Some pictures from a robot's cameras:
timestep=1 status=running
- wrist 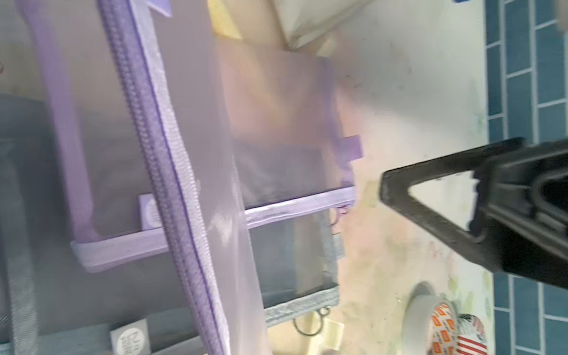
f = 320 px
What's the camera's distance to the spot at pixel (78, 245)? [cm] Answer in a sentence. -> The z-distance from the camera to the spot at pixel (78, 245) is 14.2 centimetres.
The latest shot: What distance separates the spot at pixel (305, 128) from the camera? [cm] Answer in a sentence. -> The spot at pixel (305, 128) has a depth from the camera of 29.6 centimetres.
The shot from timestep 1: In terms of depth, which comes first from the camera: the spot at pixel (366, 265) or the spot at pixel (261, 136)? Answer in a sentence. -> Weighing the spot at pixel (366, 265) against the spot at pixel (261, 136) for camera distance, the nearer is the spot at pixel (261, 136).
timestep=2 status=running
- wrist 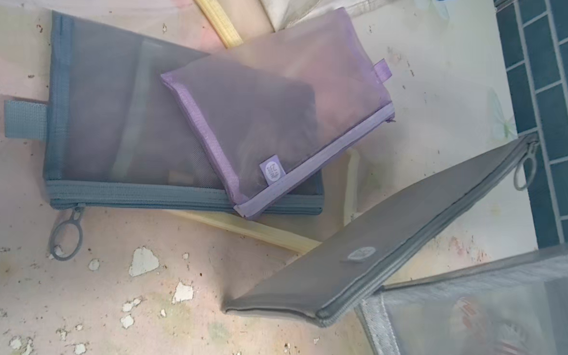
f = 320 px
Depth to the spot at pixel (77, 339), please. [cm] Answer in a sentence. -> The spot at pixel (77, 339) is at a depth of 17.1 centimetres.
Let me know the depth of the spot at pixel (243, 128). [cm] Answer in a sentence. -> In this image, the depth of the spot at pixel (243, 128) is roughly 25.9 centimetres.
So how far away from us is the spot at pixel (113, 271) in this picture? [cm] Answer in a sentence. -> The camera sees the spot at pixel (113, 271) at a depth of 19.3 centimetres.
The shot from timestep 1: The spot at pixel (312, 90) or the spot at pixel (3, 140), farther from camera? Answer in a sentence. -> Comparing the spot at pixel (3, 140) and the spot at pixel (312, 90), the more distant object is the spot at pixel (312, 90).
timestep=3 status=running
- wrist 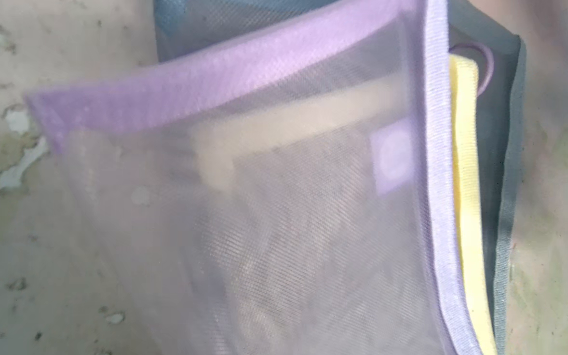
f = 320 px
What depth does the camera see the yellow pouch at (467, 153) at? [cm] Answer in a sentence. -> From the viewpoint of this photo, the yellow pouch at (467, 153) is 14.6 centimetres away.
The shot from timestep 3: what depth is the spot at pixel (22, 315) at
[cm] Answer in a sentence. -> Along the camera's viewing axis, the spot at pixel (22, 315) is 6.8 centimetres out.
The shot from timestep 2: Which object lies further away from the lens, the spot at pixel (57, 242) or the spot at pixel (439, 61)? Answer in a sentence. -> As for the spot at pixel (57, 242) and the spot at pixel (439, 61), the farther away is the spot at pixel (439, 61).
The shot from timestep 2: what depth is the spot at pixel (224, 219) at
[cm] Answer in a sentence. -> Along the camera's viewing axis, the spot at pixel (224, 219) is 25.1 centimetres out.
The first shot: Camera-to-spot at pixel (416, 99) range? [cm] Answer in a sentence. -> The distance between the lens and the spot at pixel (416, 99) is 45.7 centimetres.
